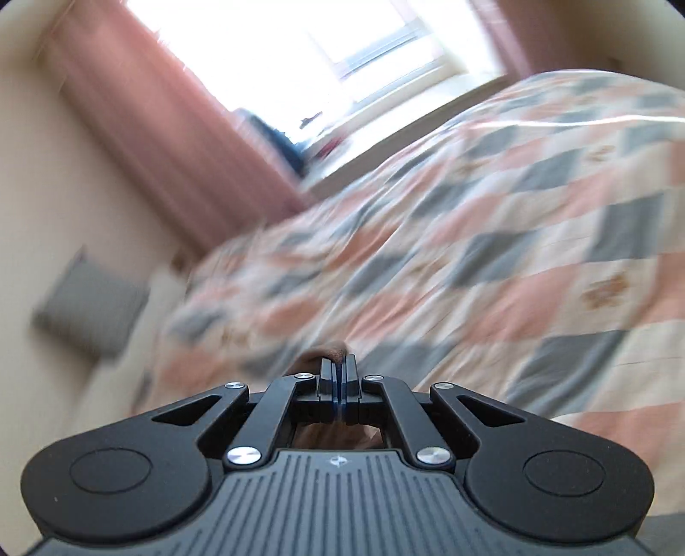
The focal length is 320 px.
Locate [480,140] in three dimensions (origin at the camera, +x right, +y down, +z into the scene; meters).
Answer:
(0.393, -0.448, 0.796)

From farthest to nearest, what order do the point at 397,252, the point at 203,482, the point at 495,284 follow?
the point at 397,252, the point at 495,284, the point at 203,482

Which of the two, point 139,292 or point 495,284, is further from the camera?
point 139,292

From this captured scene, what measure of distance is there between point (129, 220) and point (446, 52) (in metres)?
2.334

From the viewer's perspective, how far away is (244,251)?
3.609 feet

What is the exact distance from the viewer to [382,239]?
76.1 cm

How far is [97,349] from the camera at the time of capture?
0.845 m

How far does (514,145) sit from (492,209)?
28.5 centimetres

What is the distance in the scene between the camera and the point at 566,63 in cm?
118.2

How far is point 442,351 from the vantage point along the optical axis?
0.452m

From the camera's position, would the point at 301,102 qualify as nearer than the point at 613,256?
No

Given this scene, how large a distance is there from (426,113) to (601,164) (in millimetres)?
1366

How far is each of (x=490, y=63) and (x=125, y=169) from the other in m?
2.190

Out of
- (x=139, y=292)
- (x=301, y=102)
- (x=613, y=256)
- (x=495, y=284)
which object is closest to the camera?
(x=613, y=256)

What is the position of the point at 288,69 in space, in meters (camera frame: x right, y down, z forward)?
(-0.410, -1.621, 1.863)

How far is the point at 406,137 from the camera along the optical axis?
63.30 inches

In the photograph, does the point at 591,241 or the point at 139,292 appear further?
the point at 139,292

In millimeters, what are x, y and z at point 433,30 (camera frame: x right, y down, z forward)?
(627, -1882, 1640)

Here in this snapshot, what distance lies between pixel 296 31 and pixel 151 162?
1.383 meters

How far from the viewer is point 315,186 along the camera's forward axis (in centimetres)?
170.5

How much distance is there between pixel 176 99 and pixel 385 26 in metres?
1.650

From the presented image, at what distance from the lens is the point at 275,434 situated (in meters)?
0.066

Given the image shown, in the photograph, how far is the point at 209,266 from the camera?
1.116 meters
